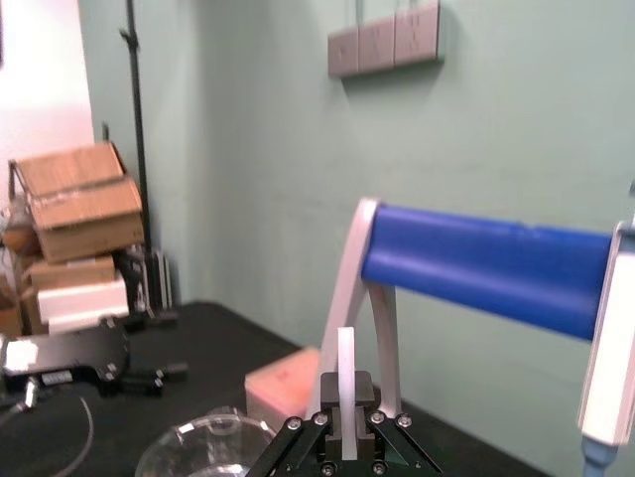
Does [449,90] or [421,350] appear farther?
[421,350]

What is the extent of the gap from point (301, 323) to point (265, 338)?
40.5cm

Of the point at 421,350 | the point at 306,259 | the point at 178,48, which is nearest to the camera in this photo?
the point at 421,350

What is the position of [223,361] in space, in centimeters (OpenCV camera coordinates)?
(-15.3, 18.2, 60.9)

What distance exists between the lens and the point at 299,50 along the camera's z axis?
37.32 inches

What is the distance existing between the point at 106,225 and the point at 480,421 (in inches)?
60.89

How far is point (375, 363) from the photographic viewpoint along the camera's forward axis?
2.978 ft

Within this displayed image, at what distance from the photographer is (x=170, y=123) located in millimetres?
1516

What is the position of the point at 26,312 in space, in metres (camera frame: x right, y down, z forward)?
(-1.427, 0.327, 1.871)

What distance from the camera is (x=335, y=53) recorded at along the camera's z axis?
0.811 m

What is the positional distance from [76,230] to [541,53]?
5.454 ft

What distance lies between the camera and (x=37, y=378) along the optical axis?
0.338 m

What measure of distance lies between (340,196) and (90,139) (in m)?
1.984

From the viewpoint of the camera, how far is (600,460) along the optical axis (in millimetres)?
212

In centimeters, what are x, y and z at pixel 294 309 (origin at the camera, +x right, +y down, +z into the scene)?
(-7.7, 18.2, 110.4)

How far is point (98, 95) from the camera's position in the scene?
2.091m

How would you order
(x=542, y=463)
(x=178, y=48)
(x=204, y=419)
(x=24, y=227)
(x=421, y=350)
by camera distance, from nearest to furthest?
(x=204, y=419)
(x=542, y=463)
(x=421, y=350)
(x=178, y=48)
(x=24, y=227)

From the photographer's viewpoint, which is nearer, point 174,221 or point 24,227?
point 174,221

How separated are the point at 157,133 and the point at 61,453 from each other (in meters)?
1.443

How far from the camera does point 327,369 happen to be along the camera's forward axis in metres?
0.361

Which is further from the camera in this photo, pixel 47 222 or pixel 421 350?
pixel 47 222

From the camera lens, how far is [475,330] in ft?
2.360

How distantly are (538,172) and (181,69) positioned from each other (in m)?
1.267
